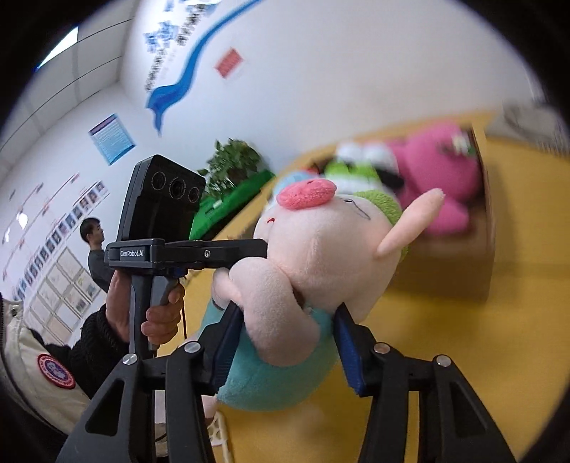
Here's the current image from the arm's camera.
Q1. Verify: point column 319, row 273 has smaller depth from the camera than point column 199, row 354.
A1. Nope.

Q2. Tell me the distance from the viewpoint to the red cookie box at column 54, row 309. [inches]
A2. The camera can't see the red cookie box from here.

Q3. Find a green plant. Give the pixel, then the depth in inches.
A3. column 232, row 167, 55.4 inches

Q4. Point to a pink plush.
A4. column 438, row 178

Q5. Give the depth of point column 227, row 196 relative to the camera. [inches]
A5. The distance from the camera to point column 227, row 196 comes out to 59.1 inches.

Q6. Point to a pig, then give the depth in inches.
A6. column 321, row 264, 4.2 inches

